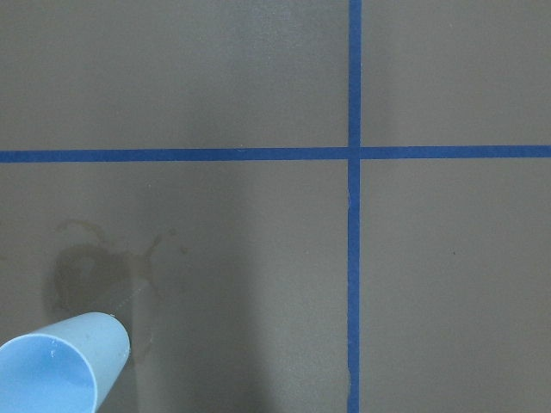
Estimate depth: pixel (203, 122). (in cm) Close to 32.9 cm.
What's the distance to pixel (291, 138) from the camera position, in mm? It's roughly 329 mm from the lens.
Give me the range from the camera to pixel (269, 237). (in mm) Approximately 333 mm.
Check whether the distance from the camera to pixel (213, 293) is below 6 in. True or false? False.
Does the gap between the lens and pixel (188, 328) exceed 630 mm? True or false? False.
